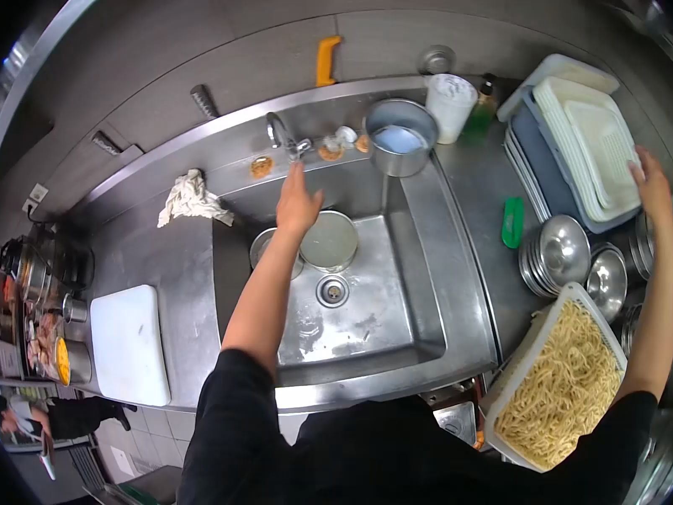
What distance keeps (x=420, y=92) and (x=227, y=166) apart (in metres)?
0.61

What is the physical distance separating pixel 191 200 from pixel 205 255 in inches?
6.97

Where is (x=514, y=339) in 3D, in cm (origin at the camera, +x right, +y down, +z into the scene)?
(40.8, 20.2, 46.7)

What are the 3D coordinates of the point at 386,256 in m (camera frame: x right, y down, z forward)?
(0.185, 0.016, 0.943)

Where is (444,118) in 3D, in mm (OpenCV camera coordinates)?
(255, -326, 527)

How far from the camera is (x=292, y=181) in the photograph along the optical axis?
50.0 centimetres

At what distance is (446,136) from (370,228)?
52.0 cm

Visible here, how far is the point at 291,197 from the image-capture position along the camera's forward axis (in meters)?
0.48

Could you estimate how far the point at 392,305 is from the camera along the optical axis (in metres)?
0.90

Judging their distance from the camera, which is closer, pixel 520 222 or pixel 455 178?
pixel 520 222

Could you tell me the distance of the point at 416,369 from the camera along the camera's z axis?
493mm

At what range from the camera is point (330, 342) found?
889mm

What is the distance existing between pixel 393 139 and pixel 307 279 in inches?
23.48

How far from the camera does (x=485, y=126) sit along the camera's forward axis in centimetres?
55.9

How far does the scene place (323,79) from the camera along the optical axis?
0.51 m

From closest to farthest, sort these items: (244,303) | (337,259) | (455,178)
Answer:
(244,303) → (455,178) → (337,259)

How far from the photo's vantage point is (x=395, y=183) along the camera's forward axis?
2.360 ft

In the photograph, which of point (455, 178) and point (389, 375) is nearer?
point (389, 375)

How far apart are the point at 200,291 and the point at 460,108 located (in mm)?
805

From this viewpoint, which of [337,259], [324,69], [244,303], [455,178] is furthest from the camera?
[337,259]

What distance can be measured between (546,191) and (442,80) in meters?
0.38

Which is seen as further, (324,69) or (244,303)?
(324,69)

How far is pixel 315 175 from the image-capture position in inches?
33.33
